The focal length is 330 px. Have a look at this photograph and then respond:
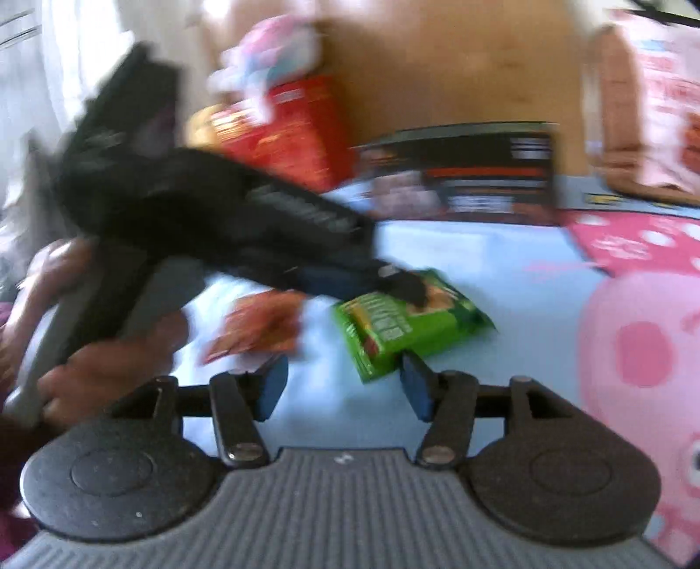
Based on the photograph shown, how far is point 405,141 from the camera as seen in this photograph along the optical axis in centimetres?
28.9

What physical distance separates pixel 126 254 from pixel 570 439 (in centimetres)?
15.2

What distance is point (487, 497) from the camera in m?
0.04

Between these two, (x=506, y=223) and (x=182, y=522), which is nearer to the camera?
(x=182, y=522)

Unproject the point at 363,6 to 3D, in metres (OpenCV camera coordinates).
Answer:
(0.032, -0.457, 0.395)

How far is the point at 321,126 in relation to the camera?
483 mm

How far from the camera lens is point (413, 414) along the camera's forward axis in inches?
5.58

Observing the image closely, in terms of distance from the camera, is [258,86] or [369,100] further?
[369,100]

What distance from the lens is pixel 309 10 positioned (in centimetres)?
43.9

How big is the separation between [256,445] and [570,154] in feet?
1.75

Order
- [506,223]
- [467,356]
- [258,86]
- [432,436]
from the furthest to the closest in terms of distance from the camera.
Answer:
[258,86]
[506,223]
[467,356]
[432,436]

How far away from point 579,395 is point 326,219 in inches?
5.46

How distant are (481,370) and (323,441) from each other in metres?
0.09

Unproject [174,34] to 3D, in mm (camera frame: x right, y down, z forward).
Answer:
(-458, -672, 598)

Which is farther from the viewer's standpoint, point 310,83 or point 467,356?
point 310,83

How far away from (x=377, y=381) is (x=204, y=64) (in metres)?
0.84

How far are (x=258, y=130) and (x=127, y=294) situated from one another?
19.37 inches

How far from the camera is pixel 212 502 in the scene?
0.04 meters

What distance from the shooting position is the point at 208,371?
0.690 ft

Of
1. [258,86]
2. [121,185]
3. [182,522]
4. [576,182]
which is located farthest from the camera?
[258,86]

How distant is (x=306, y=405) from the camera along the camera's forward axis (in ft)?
0.54

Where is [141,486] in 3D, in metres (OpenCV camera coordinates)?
(-0.035, 0.036, 0.041)

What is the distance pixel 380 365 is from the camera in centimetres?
15.6
